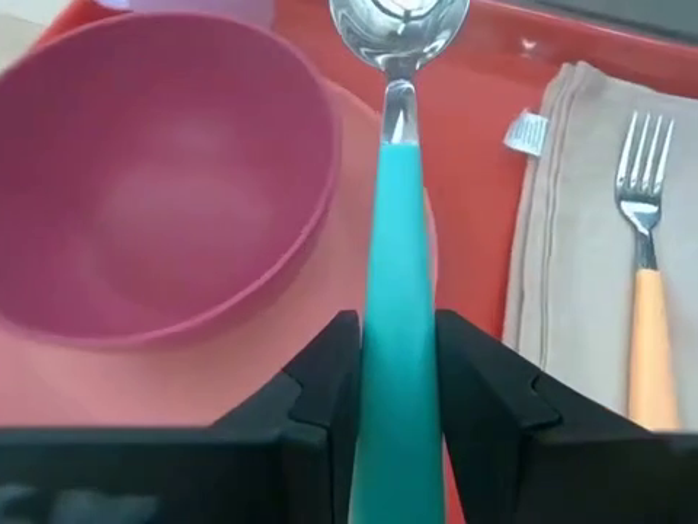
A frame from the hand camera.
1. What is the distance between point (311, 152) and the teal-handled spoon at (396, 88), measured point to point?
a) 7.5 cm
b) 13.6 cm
a
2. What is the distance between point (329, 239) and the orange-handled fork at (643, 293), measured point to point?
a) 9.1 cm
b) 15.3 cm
b
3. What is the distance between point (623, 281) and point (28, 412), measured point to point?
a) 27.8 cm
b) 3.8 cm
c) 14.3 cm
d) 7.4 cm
a
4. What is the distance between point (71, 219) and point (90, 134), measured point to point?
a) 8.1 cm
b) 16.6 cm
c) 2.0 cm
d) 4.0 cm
d
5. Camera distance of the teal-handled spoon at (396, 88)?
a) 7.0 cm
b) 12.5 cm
b
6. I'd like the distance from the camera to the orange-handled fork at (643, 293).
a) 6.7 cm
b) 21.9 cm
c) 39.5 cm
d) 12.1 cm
b
